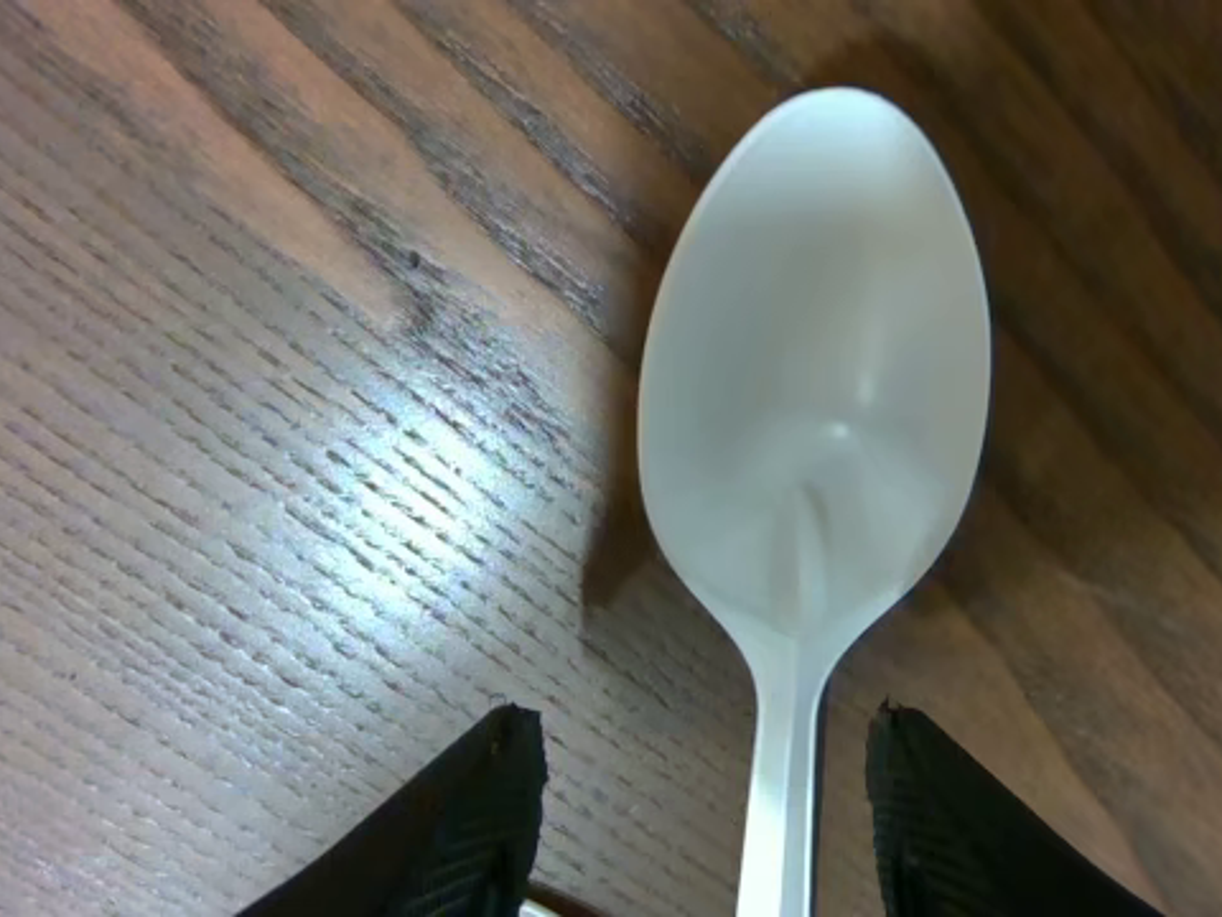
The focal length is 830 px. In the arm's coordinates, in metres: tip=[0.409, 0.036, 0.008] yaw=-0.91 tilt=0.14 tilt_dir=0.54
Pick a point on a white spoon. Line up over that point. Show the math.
White spoon: at (818, 347)
Spot straight below the gripper: (686, 664)
Gap right in the image ≈ 0.014 m
Gap up in the image ≈ 0.046 m
Image right, in the arm's axes = (cos(yaw), sin(yaw)) = (cos(-0.91), sin(-0.91)) = (0.614, -0.790)
Image up, in the arm's axes = (-sin(yaw), cos(yaw)) = (0.790, 0.614)
Move = gap right × image right + gap up × image up = 0.014 × (0.614, -0.790) + 0.046 × (0.790, 0.614) = (0.045, 0.017) m
Goal = tip + move = (0.409, 0.036) + (0.045, 0.017) = (0.454, 0.053) m
Distance to move = √(0.045² + 0.017²) = 0.048 m
Already lined up (within 0.02 m)? 0.048 ≥ 0.02, so no
